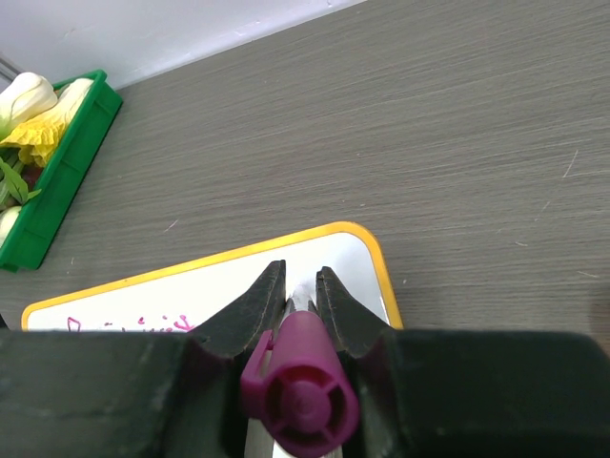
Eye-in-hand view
1. Is the surface at (x=301, y=70) or the surface at (x=400, y=209) the nearer one?
the surface at (x=400, y=209)
2. The surface at (x=161, y=195) and the surface at (x=578, y=213): which one is nearer to the camera?
the surface at (x=578, y=213)
3. From where the camera stands, is the surface at (x=566, y=275) or the surface at (x=94, y=223) closer?
the surface at (x=566, y=275)
4. If you stretched a string from the surface at (x=301, y=70) straight to the surface at (x=463, y=317), how long would it be? Don't use digits.
fifteen inches
5. How far away does the surface at (x=463, y=317) sit from the point where this was shot? Don't use digits.
eleven inches
6. The surface at (x=161, y=195) and the surface at (x=400, y=209): distance? Don't use digits.
thirteen inches
7. Any idea how far the surface at (x=566, y=275) is from the surface at (x=578, y=213)? Don't use digits.
two inches
